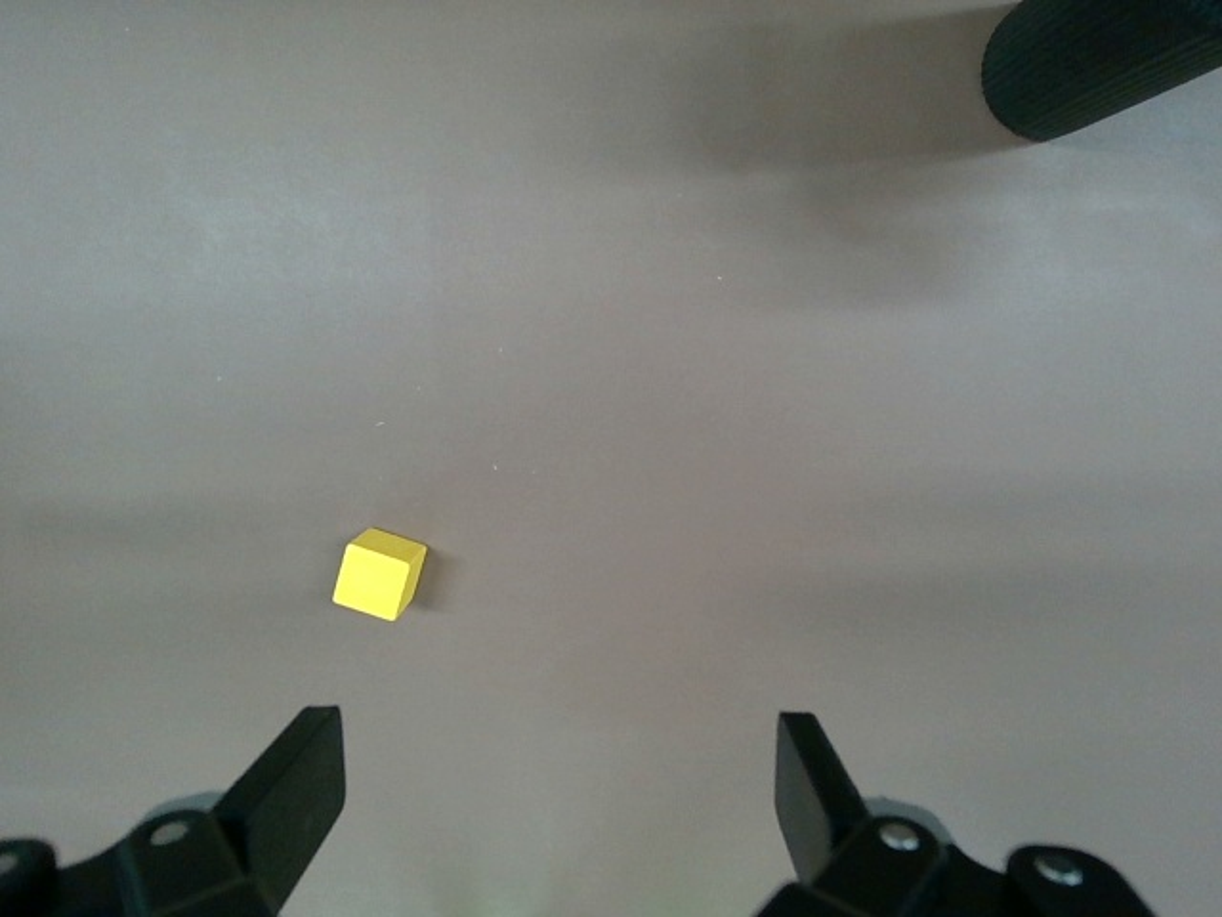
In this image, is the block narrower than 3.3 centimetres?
Nope.
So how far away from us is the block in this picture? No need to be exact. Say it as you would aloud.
Fifty-five centimetres.
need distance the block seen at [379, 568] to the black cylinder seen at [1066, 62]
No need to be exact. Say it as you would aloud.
Fifty-five centimetres.
